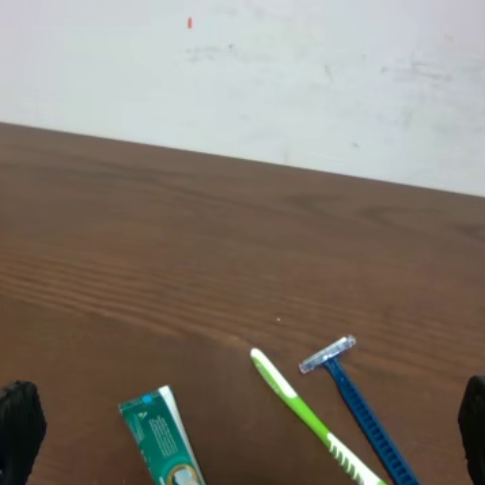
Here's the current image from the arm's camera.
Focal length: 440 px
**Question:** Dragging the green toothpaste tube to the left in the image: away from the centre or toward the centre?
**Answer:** Away from the centre.

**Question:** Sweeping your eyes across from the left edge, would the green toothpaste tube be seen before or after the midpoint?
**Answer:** Before.

